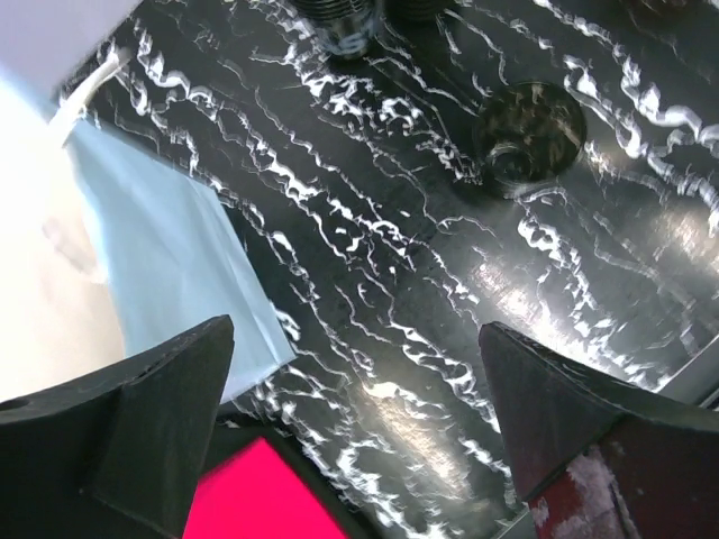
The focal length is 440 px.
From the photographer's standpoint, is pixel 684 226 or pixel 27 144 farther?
pixel 684 226

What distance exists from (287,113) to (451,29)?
0.648ft

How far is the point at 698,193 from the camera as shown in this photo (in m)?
0.417

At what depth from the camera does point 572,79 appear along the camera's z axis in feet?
1.451

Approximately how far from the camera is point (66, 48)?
0.502 meters

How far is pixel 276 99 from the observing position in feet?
1.595

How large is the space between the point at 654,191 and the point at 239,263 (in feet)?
1.356

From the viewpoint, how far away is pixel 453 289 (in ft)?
1.454

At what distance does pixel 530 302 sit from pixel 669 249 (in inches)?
5.49

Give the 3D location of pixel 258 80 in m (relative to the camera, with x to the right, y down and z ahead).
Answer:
(-0.115, -0.218, 0.491)

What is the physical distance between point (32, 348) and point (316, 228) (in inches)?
10.47

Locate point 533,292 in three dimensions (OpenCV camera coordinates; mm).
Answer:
(170, 19, 432)

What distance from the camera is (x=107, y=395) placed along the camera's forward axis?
0.079 metres

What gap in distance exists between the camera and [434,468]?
0.433 metres

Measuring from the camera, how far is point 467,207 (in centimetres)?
44.7

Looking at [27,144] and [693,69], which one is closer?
[27,144]

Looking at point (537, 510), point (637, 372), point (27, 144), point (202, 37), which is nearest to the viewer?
point (537, 510)

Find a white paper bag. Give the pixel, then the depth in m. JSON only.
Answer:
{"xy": [157, 258], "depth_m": 0.263}
